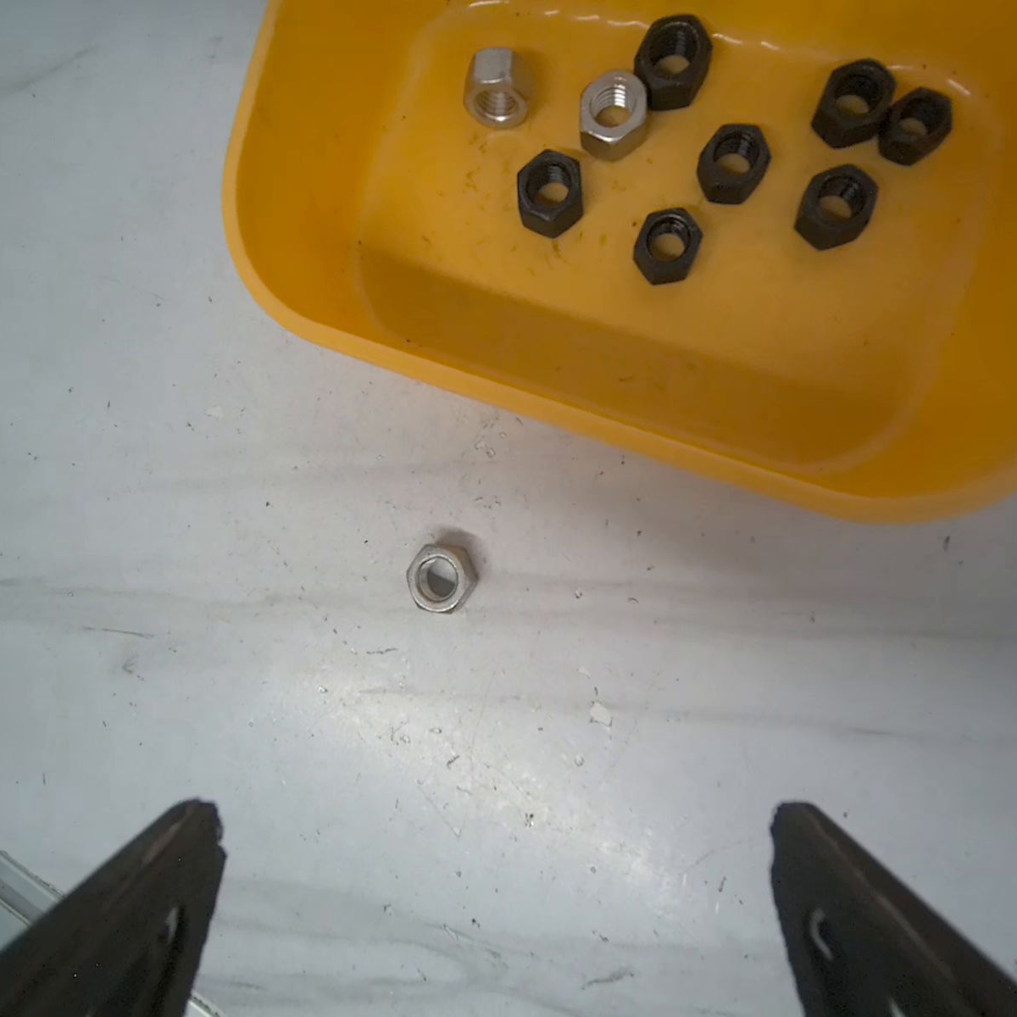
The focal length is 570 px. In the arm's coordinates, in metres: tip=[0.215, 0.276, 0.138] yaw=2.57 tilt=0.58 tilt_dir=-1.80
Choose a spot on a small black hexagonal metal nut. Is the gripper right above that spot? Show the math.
Small black hexagonal metal nut: at (836, 185)
Spot straight below the gripper: (569, 681)
Error right in the picture ≈ 0.091 m
Error up in the picture ≈ 0.161 m
Picture right, in the arm's axes = (cos(yaw), sin(yaw)) = (cos(2.57), sin(2.57)) = (-0.841, 0.541)
Picture up, in the arm's axes = (-sin(yaw), cos(yaw)) = (-0.541, -0.841)
Move = error right * picture right + error up * picture up = 0.091 * (-0.841, 0.541) + 0.161 * (-0.541, -0.841) = (-0.164, -0.086) m
New position = tip + move = (0.215, 0.276) + (-0.164, -0.086) = (0.051, 0.190) m
Distance to move = sqrt((-0.164)^2 + (-0.086)^2) = 0.185 m
Lined up (within 0.02 m)? 0.185 >= 0.02, so no
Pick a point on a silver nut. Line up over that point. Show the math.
Silver nut: at (615, 97)
Spot straight below the gripper: (569, 681)
Error right in the picture ≈ 0.019 m
Error up in the picture ≈ 0.201 m
Picture right, in the arm's axes = (cos(yaw), sin(yaw)) = (cos(2.57), sin(2.57)) = (-0.841, 0.541)
Picture up, in the arm's axes = (-sin(yaw), cos(yaw)) = (-0.541, -0.841)
Move = error right * picture right + error up * picture up = 0.019 * (-0.841, 0.541) + 0.201 * (-0.541, -0.841) = (-0.125, -0.159) m
New position = tip + move = (0.215, 0.276) + (-0.125, -0.159) = (0.090, 0.117) m
Distance to move = sqrt((-0.125)^2 + (-0.159)^2) = 0.202 m
Lined up before the move (within 0.02 m)? 0.202 >= 0.02, so no
